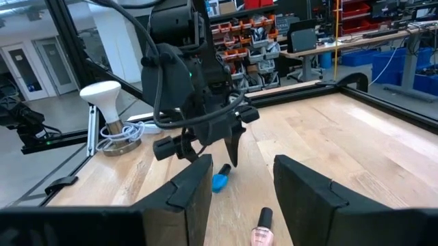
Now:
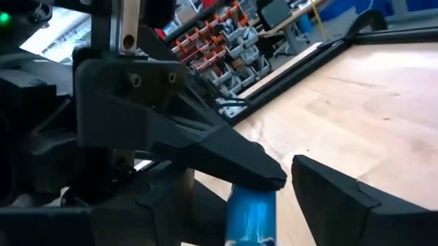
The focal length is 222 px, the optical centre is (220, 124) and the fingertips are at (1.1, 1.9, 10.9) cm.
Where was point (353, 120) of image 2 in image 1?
[310, 135]
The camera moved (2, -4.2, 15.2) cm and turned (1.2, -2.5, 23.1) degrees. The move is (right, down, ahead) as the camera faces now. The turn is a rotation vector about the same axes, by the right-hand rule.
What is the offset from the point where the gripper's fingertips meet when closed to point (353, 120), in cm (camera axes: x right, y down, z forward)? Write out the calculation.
Match in image 1: (310, 135)
Lens distortion: small
With the camera's turn undone = (310, 135) rotated by (-1.2, 2.5, -23.1) degrees = (319, 101)
Parallax in x = 319 − 353 = -34 px
Pixels from centre = 319 − 220 = 99 px
Depth = (focal length × move right − pixels from centre × move ahead) / parallax = (222 × 2 − 99 × 15.2) / (-34) = (444 − 1504.8) / (-34) = -1060.8 / (-34) = 31.2 cm
Right of the camera ≈ 18.9 cm
Down from the camera ≈ -0.5 cm
From the fingertips = (right, down, depth) − fingertips = (18.9, -0.5, 31.2) − (1.1, 1.9, 10.9) = (17.8, -2.4, 20.3) cm
Would the fingertips close on that exact spot? no
